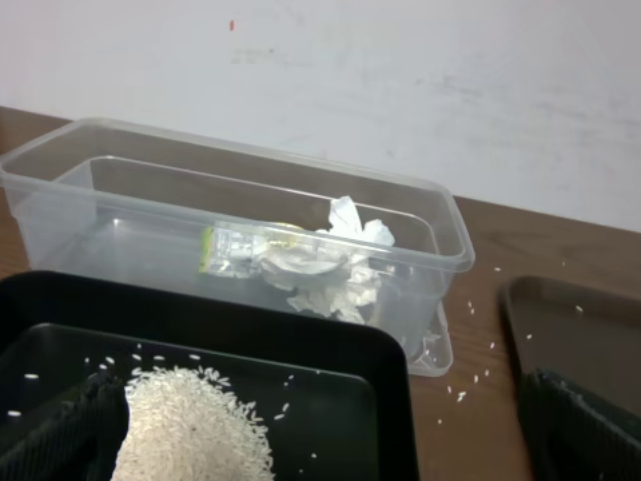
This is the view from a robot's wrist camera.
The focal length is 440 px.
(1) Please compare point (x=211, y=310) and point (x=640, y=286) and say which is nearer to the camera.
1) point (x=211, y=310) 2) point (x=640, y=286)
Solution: 1) point (x=211, y=310)
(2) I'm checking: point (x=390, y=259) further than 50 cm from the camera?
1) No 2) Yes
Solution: 1) No
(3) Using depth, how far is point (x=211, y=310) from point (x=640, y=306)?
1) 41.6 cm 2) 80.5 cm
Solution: 1) 41.6 cm
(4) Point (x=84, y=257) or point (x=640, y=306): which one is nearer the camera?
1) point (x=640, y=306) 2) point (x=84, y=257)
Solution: 2) point (x=84, y=257)
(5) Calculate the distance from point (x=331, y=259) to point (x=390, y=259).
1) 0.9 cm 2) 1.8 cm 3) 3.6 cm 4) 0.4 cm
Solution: 3) 3.6 cm
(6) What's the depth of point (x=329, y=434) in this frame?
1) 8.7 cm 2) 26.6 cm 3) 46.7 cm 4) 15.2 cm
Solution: 2) 26.6 cm
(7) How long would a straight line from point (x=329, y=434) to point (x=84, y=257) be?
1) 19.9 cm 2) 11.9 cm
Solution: 1) 19.9 cm
